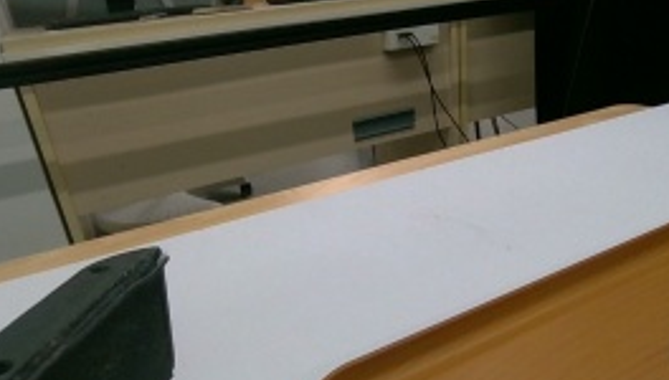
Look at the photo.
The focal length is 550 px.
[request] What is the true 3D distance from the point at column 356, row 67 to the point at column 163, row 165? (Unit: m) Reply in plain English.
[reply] Straight-line distance, the point at column 356, row 67 to the point at column 163, row 165: 0.575 m.
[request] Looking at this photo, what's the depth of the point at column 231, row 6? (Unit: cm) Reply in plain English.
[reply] The point at column 231, row 6 has a depth from the camera of 144.3 cm.
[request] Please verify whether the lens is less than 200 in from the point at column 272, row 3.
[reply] Yep.
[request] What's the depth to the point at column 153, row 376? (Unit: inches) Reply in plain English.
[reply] The distance from the camera to the point at column 153, row 376 is 3.5 in.
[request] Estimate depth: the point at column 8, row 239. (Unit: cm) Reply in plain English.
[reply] The camera sees the point at column 8, row 239 at a depth of 125.7 cm.
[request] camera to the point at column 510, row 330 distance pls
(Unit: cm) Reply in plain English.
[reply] In this image, the depth of the point at column 510, row 330 is roughly 25.4 cm.
